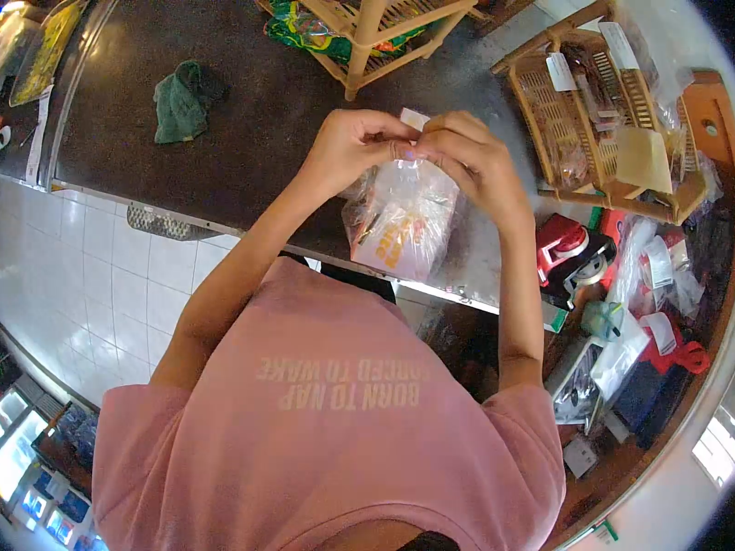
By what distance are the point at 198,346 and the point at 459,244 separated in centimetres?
43.2

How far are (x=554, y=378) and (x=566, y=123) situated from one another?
61.0cm

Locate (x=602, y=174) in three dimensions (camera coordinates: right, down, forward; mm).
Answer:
(354, -148, 292)

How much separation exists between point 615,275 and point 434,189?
588 millimetres

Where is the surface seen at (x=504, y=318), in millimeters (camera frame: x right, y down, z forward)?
(168, 53, 316)

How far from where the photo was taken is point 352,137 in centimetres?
21.9

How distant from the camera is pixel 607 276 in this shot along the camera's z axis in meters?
0.525

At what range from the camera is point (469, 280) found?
514 millimetres

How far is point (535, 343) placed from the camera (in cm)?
30.8

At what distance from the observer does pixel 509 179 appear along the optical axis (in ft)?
0.687

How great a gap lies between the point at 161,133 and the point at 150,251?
1.059 meters

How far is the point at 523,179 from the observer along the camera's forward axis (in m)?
0.465

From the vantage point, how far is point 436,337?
54.09 inches

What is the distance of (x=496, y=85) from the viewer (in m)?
0.422

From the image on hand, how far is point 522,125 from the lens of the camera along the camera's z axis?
0.434m

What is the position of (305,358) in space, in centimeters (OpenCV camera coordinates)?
(-4.7, 6.3, 20.5)
